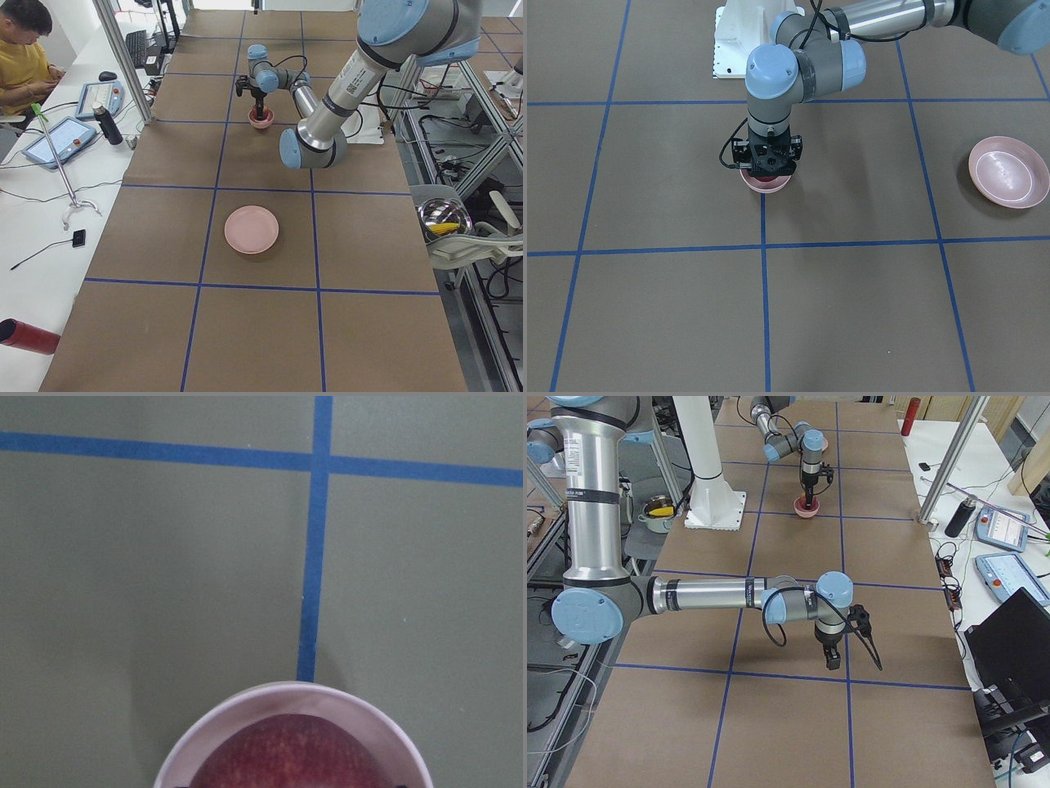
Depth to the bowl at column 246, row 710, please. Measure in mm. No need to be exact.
about 175 millimeters
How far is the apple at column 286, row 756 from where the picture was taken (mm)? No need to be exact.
about 150 millimeters
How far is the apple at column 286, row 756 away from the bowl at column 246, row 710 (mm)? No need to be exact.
about 32 millimeters
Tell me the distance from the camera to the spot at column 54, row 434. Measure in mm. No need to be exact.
about 199 millimeters
